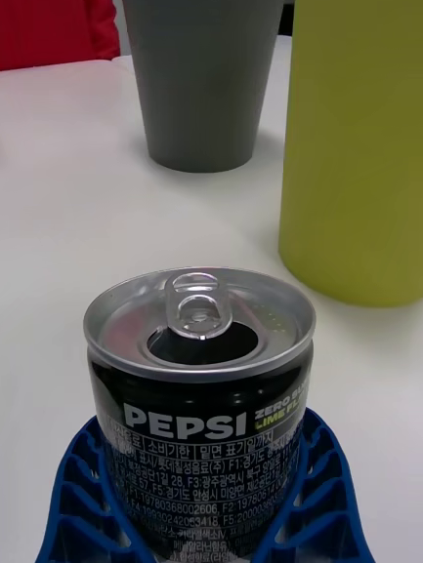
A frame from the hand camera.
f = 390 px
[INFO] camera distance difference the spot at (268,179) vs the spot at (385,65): 302 millimetres.
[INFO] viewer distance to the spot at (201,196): 475 millimetres.
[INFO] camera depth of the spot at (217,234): 414 millimetres.
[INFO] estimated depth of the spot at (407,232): 278 millimetres.
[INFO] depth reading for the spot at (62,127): 628 millimetres.
